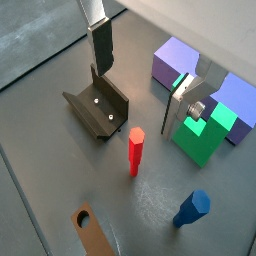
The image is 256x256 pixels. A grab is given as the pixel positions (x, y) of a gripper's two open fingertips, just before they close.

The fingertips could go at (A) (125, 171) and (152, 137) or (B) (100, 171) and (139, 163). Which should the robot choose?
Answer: A

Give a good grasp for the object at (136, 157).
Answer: [[122, 147], [149, 151]]

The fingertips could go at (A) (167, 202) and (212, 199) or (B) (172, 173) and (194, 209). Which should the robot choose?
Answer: A

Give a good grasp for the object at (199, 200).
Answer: [[180, 190], [204, 231]]

